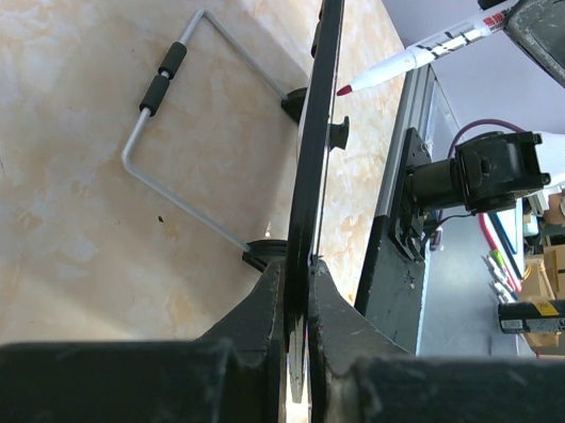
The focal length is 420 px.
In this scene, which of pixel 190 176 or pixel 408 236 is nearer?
pixel 190 176

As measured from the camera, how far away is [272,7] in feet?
1.25

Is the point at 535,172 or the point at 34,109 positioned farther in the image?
the point at 535,172

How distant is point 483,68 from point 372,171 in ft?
1.29

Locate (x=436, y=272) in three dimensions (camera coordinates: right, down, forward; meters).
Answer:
(0.219, 0.086, 0.582)

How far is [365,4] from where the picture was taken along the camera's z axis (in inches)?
21.87

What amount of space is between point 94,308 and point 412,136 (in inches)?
19.04

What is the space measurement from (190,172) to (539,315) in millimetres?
720

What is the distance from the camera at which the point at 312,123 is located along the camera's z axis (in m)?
0.11

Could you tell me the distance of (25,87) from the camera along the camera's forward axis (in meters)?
0.20

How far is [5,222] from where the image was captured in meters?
0.18

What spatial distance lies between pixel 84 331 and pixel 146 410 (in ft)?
0.64

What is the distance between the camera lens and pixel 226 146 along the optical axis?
0.30 meters

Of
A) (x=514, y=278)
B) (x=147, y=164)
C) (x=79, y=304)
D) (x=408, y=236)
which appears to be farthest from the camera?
(x=514, y=278)

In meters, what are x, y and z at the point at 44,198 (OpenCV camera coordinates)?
(-0.113, -0.006, 0.199)

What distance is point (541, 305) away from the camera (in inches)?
28.80

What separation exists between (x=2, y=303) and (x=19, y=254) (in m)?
0.02

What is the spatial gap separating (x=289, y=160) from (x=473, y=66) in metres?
0.53

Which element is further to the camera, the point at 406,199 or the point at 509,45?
the point at 509,45

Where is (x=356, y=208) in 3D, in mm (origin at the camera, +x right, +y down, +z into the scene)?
(79, -3, 441)

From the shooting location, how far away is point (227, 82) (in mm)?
315

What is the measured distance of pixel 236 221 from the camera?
0.30 m

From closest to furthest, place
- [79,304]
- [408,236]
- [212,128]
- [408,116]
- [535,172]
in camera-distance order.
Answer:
[79,304] → [212,128] → [535,172] → [408,236] → [408,116]
